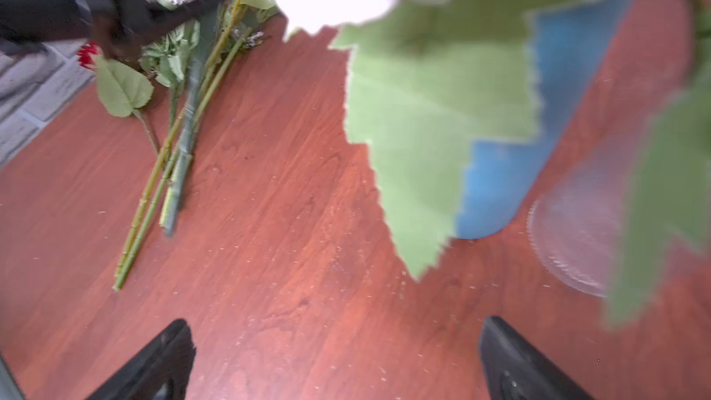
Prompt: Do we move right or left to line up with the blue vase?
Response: Right, no doubt.

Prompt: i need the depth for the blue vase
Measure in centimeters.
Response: Depth: 11.9 centimetres.

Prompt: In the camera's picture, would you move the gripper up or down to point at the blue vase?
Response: The gripper should go up.

